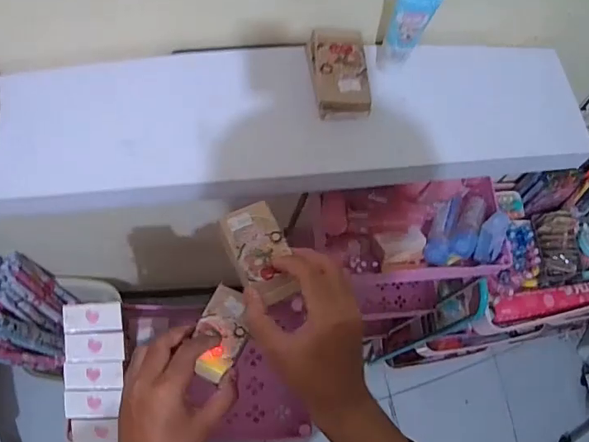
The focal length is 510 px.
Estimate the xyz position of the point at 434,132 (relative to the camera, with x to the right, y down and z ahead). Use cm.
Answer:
(14.7, -8.8, 50.9)

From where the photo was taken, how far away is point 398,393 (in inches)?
57.96

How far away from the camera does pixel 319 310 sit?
40.8 cm

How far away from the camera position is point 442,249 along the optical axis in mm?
706

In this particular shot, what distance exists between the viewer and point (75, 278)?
1.15 metres

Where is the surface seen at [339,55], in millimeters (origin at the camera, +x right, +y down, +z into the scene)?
(48, -163, 488)

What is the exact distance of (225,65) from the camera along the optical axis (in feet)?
1.66

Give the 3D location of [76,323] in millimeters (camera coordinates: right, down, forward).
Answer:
(-235, 116, 515)

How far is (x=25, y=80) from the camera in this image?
0.49 metres

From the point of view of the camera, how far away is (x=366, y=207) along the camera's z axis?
0.72 metres

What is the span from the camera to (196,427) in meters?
0.41

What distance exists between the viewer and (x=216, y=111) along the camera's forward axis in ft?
1.61
